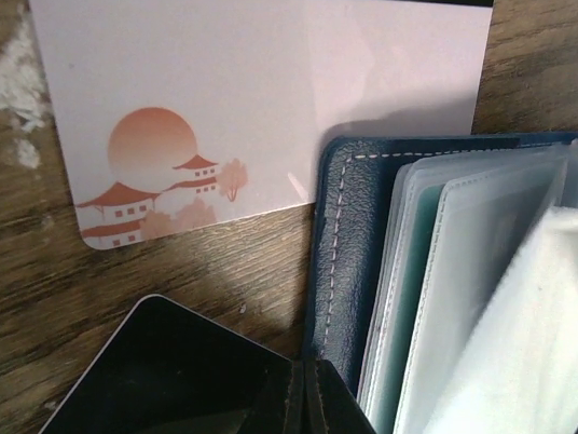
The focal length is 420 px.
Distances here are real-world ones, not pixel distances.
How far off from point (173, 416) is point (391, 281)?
50 mm

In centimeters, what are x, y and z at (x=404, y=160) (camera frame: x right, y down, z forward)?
(2.3, -1.1, 8.3)

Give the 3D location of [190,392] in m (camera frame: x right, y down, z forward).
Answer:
(-0.019, 0.034, 0.080)

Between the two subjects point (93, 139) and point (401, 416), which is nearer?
point (93, 139)

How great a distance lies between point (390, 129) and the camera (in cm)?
8.6

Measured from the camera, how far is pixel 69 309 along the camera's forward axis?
64 millimetres

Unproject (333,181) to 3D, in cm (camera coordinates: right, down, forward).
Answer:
(0.8, -0.6, 7.9)

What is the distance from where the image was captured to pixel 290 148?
75 mm

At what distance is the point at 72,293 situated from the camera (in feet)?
0.209

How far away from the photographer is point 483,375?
0.318 feet

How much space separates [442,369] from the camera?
3.72 inches

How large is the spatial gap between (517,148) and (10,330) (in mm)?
103

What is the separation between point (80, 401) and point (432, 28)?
9.3 cm

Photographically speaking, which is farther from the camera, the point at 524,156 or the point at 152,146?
the point at 524,156

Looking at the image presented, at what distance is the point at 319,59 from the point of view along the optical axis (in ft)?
0.237

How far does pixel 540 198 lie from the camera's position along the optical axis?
0.302 ft

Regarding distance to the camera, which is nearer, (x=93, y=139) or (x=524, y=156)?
(x=93, y=139)

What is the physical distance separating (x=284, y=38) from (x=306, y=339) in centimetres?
5.9

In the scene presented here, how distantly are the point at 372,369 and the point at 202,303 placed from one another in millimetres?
42

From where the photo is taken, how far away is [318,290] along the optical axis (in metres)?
0.085

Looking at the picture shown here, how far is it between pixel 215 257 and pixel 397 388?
0.054 meters
